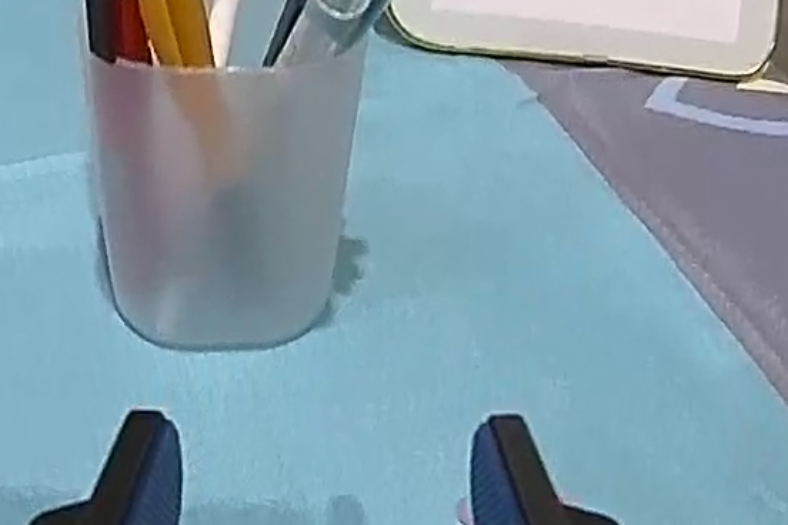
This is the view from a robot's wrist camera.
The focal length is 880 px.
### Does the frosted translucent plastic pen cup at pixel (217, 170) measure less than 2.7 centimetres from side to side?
no

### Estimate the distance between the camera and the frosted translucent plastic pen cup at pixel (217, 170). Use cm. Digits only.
20.0

